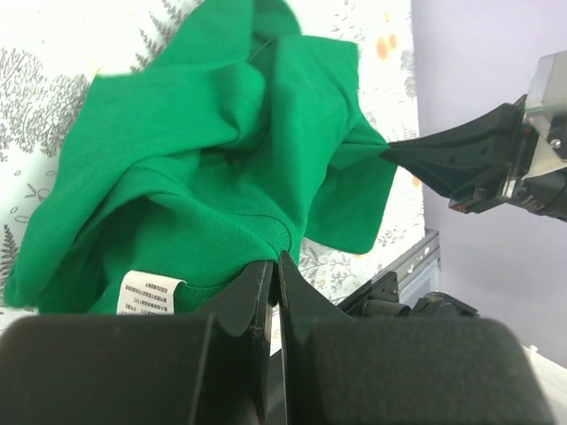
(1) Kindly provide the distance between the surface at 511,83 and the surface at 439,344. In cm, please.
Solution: 67.4 centimetres
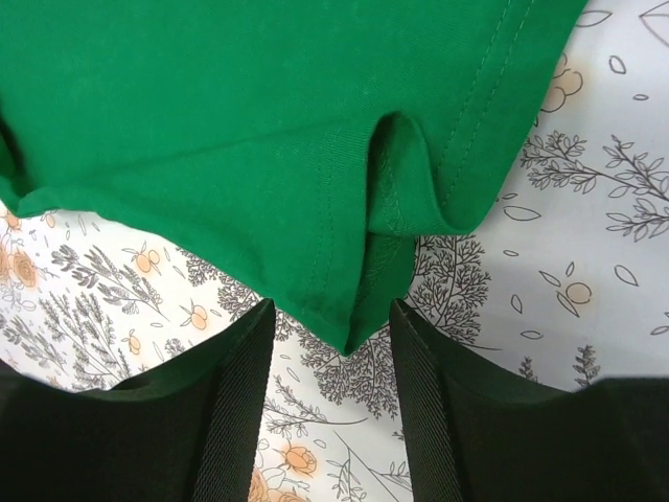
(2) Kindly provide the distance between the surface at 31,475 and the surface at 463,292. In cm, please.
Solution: 13.7 centimetres
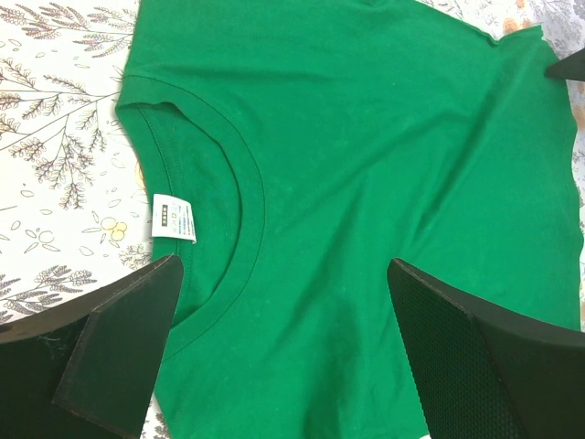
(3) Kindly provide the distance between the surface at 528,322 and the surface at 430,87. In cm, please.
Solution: 36.3 centimetres
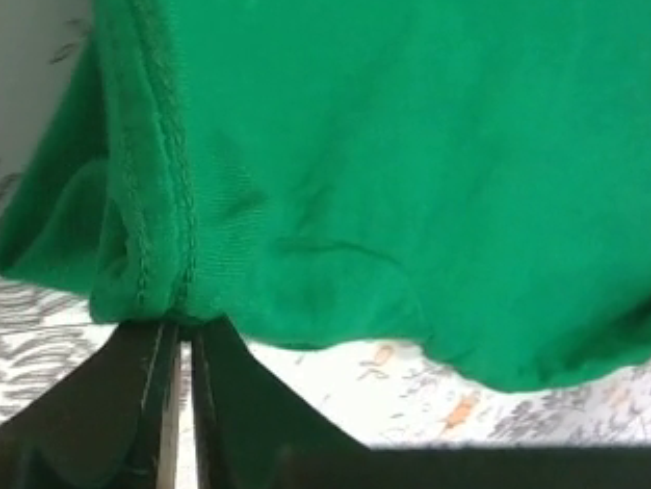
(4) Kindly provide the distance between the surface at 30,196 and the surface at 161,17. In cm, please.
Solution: 4.2 centimetres
